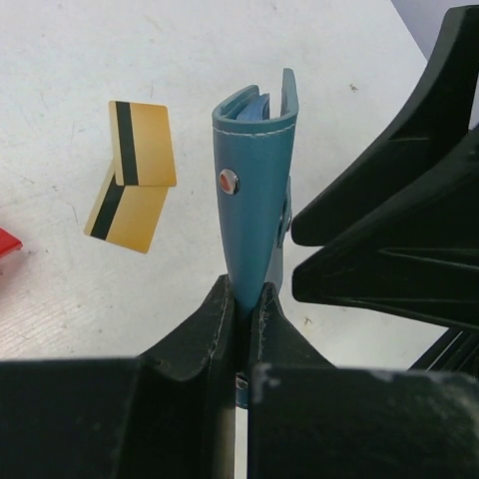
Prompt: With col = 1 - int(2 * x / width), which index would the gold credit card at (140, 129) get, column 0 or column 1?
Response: column 1

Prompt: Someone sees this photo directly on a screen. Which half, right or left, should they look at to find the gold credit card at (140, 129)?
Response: left

